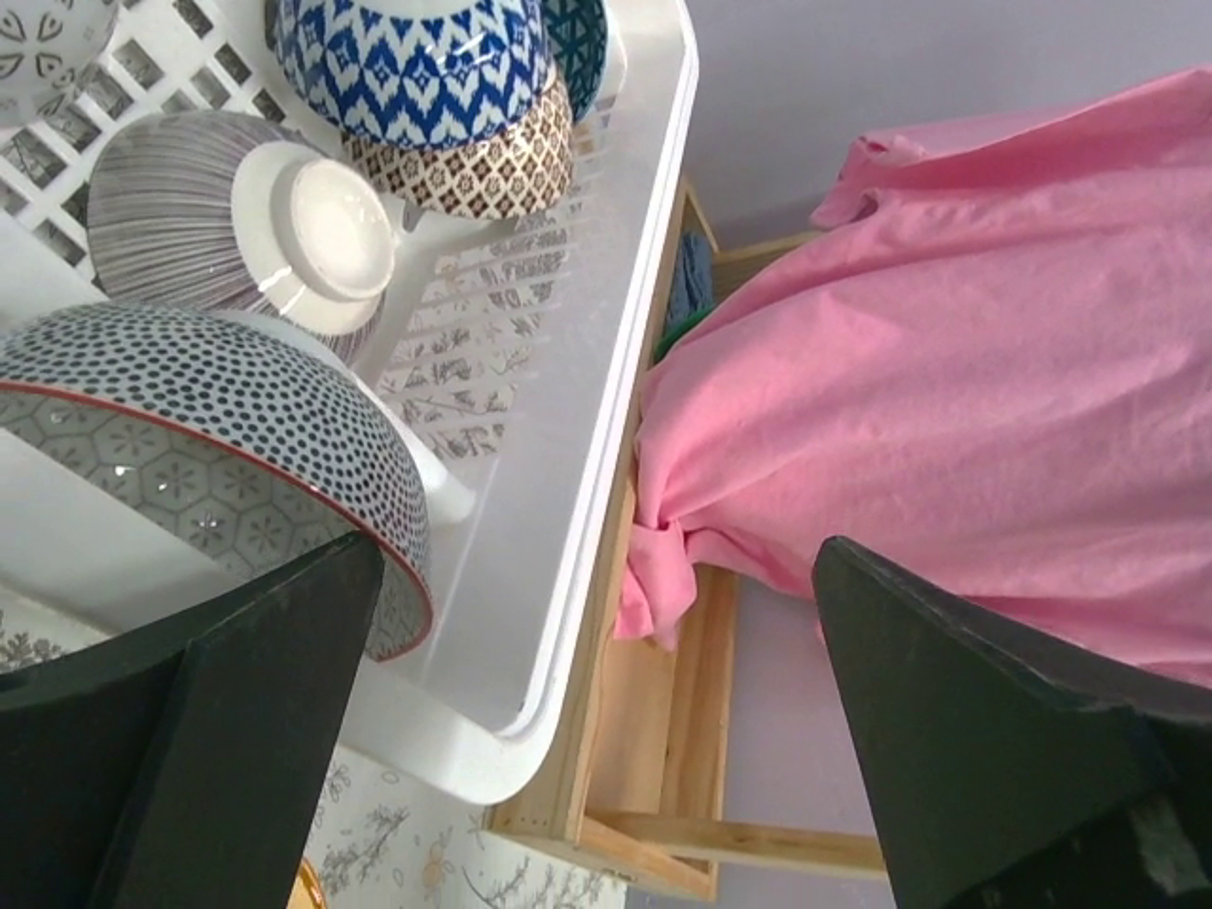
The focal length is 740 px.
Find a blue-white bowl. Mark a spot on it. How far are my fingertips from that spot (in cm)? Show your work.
Where the fingertips would meet: at (591, 558), depth ~ 14.9 cm
Blue-white bowl: at (409, 74), depth ~ 27.8 cm
Forward = object depth - fingertip depth = 27.8 - 14.9 = 12.9 cm
Right of the fingertips ~ -7.2 cm
Down from the fingertips ~ -16.7 cm
Straight-line distance = sqrt(forward**2 + right**2 + down**2) = sqrt(12.9**2 + (-7.2)**2 + (-16.7)**2) = 22.3 cm
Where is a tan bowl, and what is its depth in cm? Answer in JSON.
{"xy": [512, 175], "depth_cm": 32.9}
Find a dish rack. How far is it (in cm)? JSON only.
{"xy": [502, 351], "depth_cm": 30.3}
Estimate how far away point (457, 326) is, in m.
0.330
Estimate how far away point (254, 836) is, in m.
0.102
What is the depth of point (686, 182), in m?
0.711
